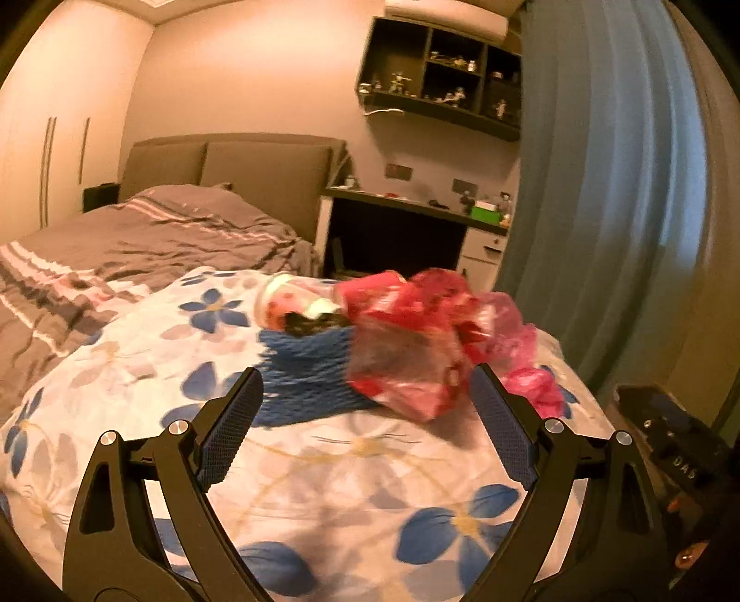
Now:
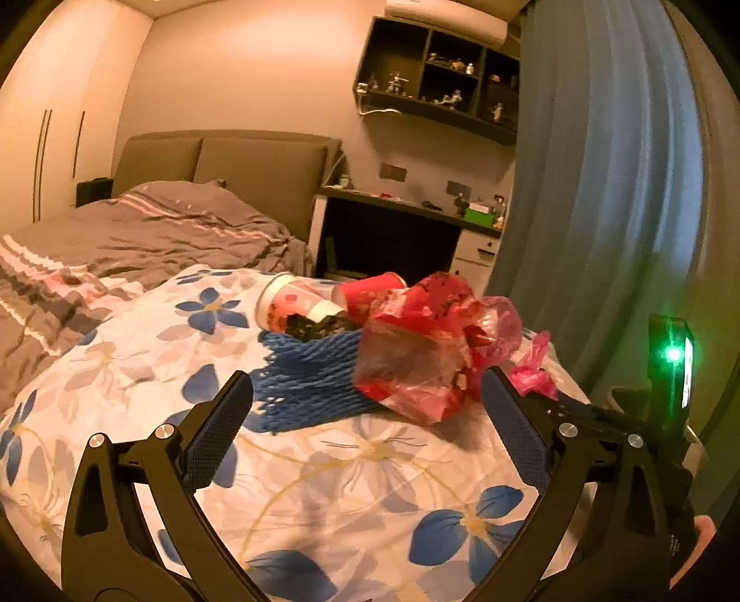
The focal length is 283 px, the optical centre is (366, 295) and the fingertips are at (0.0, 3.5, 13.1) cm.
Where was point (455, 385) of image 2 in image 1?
[446, 381]
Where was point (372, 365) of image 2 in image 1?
[365, 361]
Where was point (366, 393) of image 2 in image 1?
[358, 389]
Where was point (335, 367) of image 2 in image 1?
[328, 363]
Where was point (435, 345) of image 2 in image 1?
[427, 341]
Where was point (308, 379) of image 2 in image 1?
[302, 375]
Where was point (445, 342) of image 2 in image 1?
[437, 338]
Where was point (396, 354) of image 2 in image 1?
[388, 350]
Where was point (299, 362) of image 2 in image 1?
[292, 358]
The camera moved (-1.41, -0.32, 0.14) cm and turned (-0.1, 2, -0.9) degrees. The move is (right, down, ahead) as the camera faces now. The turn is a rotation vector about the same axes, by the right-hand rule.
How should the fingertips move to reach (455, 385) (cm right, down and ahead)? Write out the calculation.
Same point in image 1: (446, 381)
Lens distortion: too large to triangulate
Depth ≈ 18.6 cm
Right of the camera ≈ 6.3 cm
Down from the camera ≈ 6.4 cm
From the fingertips = (right, down, depth) - fingertips = (6.3, 6.4, 18.6) - (0.0, 3.5, 13.1) = (6.3, 2.9, 5.5) cm
Between the fingers? no
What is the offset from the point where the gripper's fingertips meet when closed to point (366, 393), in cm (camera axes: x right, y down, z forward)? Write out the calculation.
Same point in image 1: (358, 389)
Lens distortion: small
Without the rotation = (358, 389) rotated by (0.1, -2, 0.9) degrees = (347, 388)
Parallax in x = 347 - 366 = -19 px
Pixels from centre = 347 - 366 = -19 px
Depth = (focal length · move right - pixels from centre · move ahead) / parallax = (283 · (-1.41) - (-19) · 0.14) / (-19) = (-399.03 - (-2.66)) / (-19) = -396.37 / (-19) = 20.9 cm
Right of the camera ≈ -0.1 cm
Down from the camera ≈ 7.6 cm
From the fingertips = (right, down, depth) - fingertips = (-0.1, 7.6, 20.9) - (0.0, 3.5, 13.1) = (-0.1, 4.1, 7.8) cm
Between the fingers? no
